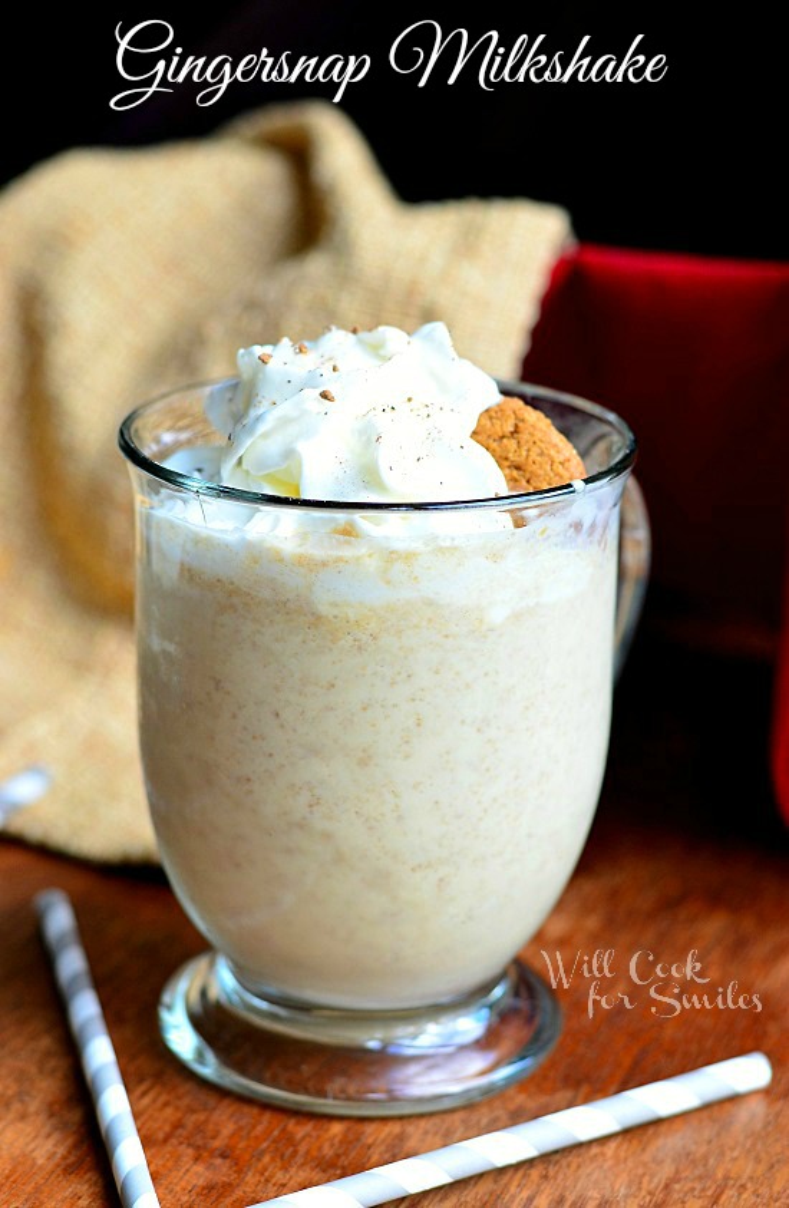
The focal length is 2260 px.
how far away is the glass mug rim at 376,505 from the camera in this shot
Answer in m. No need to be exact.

about 0.37 meters

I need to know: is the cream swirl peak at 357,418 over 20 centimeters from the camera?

yep

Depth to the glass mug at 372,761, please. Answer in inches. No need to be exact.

about 15 inches

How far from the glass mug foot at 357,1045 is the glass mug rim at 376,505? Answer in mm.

about 113 millimeters

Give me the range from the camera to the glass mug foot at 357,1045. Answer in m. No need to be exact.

about 0.43 meters

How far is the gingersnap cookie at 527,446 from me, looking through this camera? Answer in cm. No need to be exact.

about 40 centimeters

